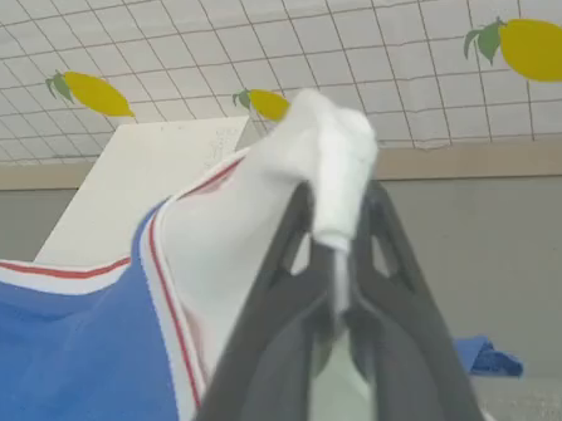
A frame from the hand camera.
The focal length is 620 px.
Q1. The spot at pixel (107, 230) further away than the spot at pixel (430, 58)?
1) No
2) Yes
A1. 2

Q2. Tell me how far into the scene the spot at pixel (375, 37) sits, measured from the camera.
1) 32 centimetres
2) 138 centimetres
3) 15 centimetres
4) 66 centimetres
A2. 4

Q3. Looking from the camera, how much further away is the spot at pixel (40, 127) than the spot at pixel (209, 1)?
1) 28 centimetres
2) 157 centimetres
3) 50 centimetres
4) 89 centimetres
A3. 1

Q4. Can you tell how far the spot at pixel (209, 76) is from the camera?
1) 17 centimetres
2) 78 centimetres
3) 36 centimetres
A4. 2

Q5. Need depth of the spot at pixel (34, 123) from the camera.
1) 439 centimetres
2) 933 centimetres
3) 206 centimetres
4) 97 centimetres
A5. 4

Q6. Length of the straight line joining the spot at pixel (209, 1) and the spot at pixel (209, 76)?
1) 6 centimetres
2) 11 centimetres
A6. 2

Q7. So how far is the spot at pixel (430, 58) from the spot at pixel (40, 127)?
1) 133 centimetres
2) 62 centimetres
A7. 2

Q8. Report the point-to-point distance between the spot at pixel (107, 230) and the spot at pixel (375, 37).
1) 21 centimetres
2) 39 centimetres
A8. 2

